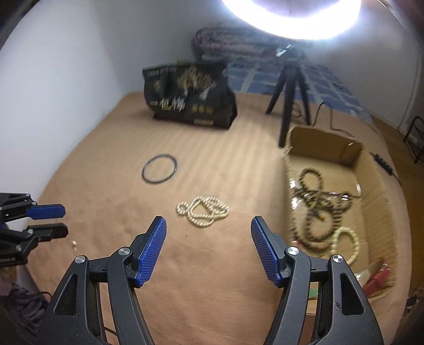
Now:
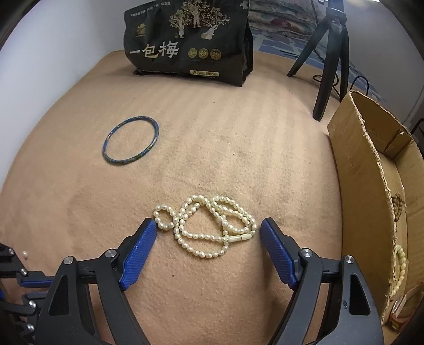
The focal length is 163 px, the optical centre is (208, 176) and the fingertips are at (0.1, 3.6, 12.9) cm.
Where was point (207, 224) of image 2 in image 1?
[203, 210]
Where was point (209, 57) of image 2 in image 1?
[205, 112]
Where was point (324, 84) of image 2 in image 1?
[284, 121]
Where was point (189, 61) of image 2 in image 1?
[192, 114]
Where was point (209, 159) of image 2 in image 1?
[205, 179]
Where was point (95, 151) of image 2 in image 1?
[136, 175]
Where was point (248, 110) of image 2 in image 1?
[230, 148]
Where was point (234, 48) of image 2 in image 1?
[220, 105]
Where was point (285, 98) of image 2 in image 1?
[257, 135]
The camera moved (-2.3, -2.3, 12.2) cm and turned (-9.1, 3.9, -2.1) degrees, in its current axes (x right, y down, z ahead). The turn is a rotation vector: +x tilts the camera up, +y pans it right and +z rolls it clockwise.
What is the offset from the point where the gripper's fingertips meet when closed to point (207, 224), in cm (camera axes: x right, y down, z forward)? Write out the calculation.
In image 1: (203, 210)
Lens distortion: small
Without the rotation = (203, 210) rotated by (9.1, -3.9, 2.1) degrees = (191, 183)
Shift in y = 183 - 224 = -41 px
Pixels from centre = 183 - 176 = 7 px
Depth = (focal length × move down - pixels from centre × move ahead) / shift = (163 × (-2.3) - 7 × 12.2) / (-41) = (-374.9 - 85.4) / (-41) = -460.3 / (-41) = 11.2 cm
Right of the camera = (x - centre x) × depth / focal length = (207 - 208) × 11.2 / 163 = -0.1 cm
Down from the camera = (y - centre y) × depth / focal length = (224 - 176) × 11.2 / 163 = 3.3 cm
From the fingertips = (right, down, depth) - fingertips = (-0.1, 3.3, 11.2) - (0.1, 3.6, 12.9) = (-0.2, -0.3, -1.7) cm
Between the fingers? yes
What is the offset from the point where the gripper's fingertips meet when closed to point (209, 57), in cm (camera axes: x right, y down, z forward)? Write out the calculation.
In image 1: (205, 112)
Lens distortion: too large to triangulate
Estimated depth ≈ 18.5 cm
Right of the camera ≈ 0.1 cm
Down from the camera ≈ -16.7 cm
From the fingertips = (right, down, depth) - fingertips = (0.1, -16.7, 18.5) - (0.1, 3.6, 12.9) = (0.0, -20.3, 5.6) cm
Between the fingers? no
